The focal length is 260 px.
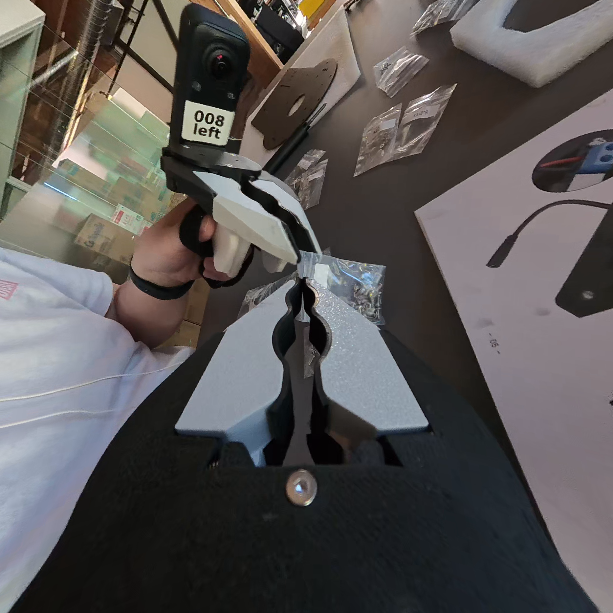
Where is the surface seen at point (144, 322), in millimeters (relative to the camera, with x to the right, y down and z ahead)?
(-211, 21, 342)

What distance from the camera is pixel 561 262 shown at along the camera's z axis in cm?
11.0

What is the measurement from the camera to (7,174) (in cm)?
363.0

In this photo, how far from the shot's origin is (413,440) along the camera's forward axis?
6.3 centimetres

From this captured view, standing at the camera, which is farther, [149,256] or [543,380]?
[149,256]

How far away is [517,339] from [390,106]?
0.809 ft

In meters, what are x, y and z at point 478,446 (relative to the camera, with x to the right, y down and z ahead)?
(0.039, 0.032, 0.061)

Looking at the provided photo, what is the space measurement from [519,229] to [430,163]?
0.291 ft

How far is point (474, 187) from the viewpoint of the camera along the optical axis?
0.157 meters

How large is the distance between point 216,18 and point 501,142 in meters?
0.197

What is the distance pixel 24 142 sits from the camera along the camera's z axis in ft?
11.204

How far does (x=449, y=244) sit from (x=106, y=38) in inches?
294.07

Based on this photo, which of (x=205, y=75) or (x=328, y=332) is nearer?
(x=328, y=332)

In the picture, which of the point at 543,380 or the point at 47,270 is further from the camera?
the point at 47,270

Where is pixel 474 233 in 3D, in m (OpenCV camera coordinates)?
(0.092, -0.040, 0.144)

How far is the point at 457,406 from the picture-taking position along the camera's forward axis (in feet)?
0.229

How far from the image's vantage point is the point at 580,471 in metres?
0.079

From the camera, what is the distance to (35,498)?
17.5cm

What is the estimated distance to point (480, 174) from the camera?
158mm

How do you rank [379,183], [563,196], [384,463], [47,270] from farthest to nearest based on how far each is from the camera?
1. [47,270]
2. [379,183]
3. [563,196]
4. [384,463]

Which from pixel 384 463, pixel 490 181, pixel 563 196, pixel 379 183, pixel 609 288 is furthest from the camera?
pixel 379 183

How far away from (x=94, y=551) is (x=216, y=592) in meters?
0.021

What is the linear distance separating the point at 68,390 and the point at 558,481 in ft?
1.019
